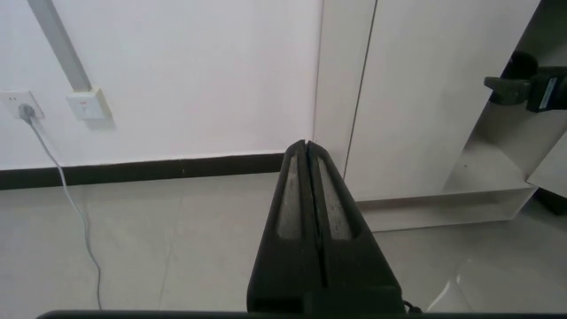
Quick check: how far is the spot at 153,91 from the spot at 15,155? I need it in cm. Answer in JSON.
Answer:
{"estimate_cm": 37.5}
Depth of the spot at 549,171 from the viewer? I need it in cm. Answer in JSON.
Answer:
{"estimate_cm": 58.5}
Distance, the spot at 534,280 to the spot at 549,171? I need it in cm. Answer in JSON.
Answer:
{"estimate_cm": 25.2}
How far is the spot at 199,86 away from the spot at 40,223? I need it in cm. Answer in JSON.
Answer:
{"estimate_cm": 49.4}
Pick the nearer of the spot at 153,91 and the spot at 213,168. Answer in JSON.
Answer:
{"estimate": "spot at 153,91"}
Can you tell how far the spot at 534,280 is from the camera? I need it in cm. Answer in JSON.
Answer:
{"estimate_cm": 64.0}
